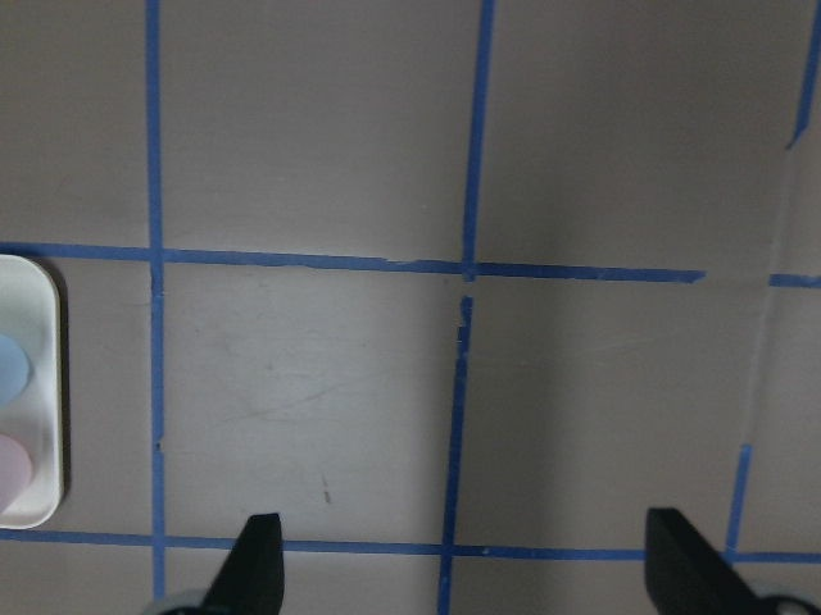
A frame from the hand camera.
Operator: How far must I push the gripper forward so the fingertips line up with the cup at (16, 368)? No need to be exact.
Robot: It's 12 in.
Operator: need to line the fingers up with the cup at (16, 368), which way, left or right?
Robot: My answer: left.
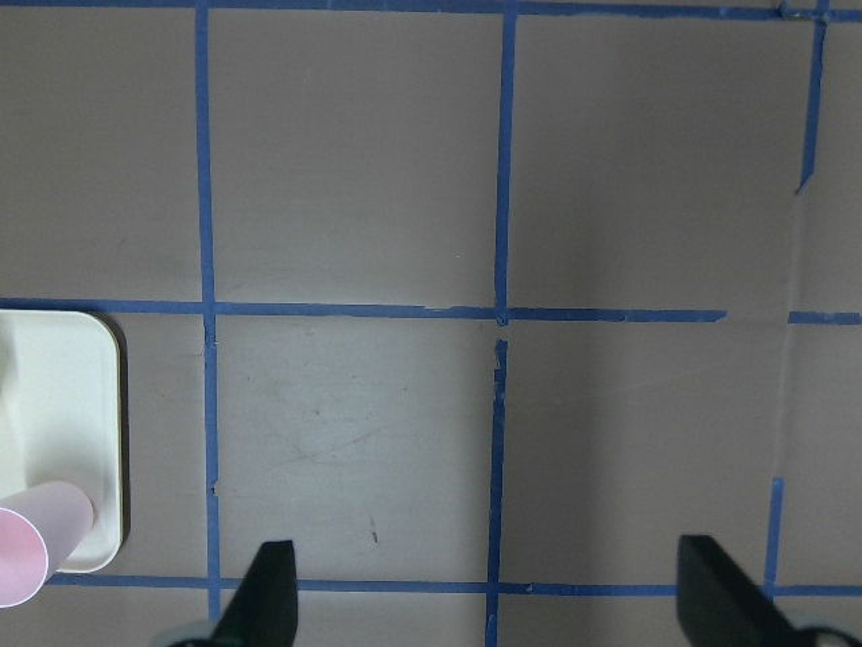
Operator: How far must I push the gripper forward so the fingertips line up with the cup at (46, 519)? No need to be exact.
Robot: It's 11 in.
Operator: need to line the fingers up with the cup at (46, 519), which way, left or right?
Robot: My answer: left.
